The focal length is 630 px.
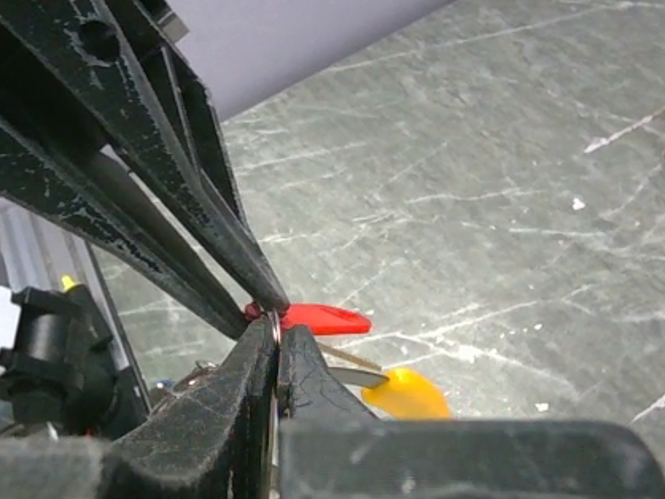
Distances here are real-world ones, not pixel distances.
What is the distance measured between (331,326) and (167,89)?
0.076 meters

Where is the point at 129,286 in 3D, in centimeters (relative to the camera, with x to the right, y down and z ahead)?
(-20.8, 3.8, 63.1)

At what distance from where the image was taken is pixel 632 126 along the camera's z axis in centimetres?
63.7

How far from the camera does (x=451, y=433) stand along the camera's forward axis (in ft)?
0.114

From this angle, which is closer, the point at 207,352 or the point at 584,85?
the point at 207,352

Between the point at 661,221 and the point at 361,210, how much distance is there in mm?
274

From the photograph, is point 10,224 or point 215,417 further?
point 10,224

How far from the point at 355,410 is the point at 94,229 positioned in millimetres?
84

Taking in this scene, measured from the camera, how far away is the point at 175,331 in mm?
593

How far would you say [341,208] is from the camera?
0.640 meters

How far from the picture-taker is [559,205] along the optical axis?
0.600 metres

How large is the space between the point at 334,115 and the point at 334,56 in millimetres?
125

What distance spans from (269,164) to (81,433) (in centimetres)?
33.4

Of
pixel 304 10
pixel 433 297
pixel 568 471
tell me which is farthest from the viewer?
pixel 304 10

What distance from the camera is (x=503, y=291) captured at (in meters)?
0.560

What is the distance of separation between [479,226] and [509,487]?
585mm

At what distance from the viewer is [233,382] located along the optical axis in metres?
0.103

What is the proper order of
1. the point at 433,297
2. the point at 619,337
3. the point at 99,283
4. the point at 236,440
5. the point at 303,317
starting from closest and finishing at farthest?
1. the point at 236,440
2. the point at 303,317
3. the point at 619,337
4. the point at 433,297
5. the point at 99,283

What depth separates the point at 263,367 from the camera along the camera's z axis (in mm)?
114

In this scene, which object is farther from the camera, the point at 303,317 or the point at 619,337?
the point at 619,337

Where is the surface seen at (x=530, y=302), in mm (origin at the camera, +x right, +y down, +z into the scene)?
(172, 47, 550)

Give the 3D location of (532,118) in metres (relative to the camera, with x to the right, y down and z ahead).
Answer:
(0.208, -0.137, 0.664)

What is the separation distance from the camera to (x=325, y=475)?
0.033m
